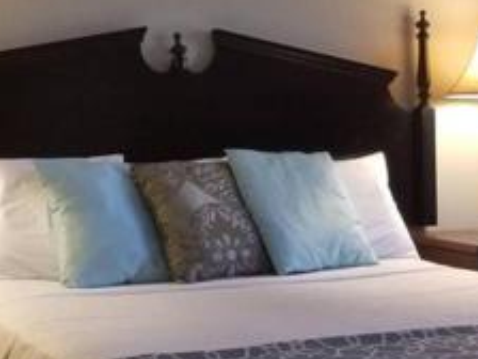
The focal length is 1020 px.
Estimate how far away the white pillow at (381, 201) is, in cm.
329.1
